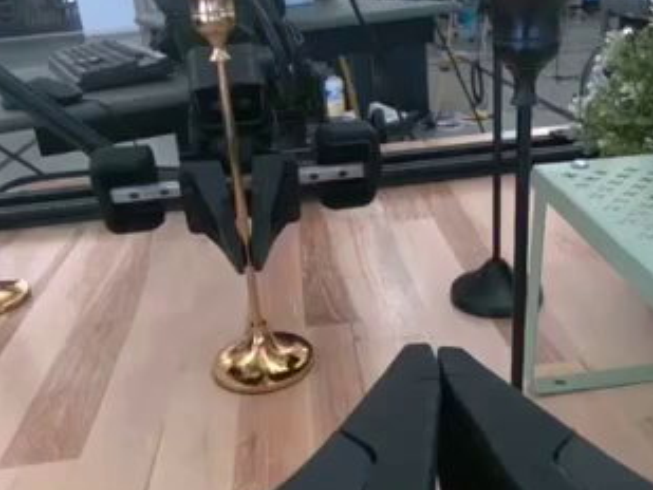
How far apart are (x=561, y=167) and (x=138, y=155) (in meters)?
0.28

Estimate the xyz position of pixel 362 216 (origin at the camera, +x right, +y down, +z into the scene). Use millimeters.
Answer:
(36, -28, 682)

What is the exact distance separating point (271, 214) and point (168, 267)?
203mm

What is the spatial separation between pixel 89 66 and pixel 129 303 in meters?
0.73

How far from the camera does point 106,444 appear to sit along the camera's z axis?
39.5 centimetres

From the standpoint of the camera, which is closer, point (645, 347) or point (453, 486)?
point (453, 486)

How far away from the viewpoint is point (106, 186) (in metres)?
0.47

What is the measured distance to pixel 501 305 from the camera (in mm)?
478

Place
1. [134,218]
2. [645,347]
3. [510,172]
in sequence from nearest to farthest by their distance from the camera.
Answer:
[645,347]
[134,218]
[510,172]

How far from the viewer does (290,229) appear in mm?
670

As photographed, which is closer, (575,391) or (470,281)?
(575,391)

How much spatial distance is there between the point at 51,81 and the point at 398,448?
108.9 centimetres

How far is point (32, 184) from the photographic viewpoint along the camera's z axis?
33.98 inches

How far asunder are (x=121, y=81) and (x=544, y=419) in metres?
1.14

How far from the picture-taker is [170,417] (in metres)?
0.41

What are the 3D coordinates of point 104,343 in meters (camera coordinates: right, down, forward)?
(-0.158, 0.071, 0.502)

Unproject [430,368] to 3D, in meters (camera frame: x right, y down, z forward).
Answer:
(0.014, 0.017, 0.095)

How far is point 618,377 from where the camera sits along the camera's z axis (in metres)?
0.39

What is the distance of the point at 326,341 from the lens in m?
0.47

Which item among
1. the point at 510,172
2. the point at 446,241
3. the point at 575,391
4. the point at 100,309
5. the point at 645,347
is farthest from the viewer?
the point at 510,172

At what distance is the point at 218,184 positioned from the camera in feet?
1.47

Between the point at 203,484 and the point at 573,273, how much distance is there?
12.72 inches

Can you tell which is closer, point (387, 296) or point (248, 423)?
point (248, 423)
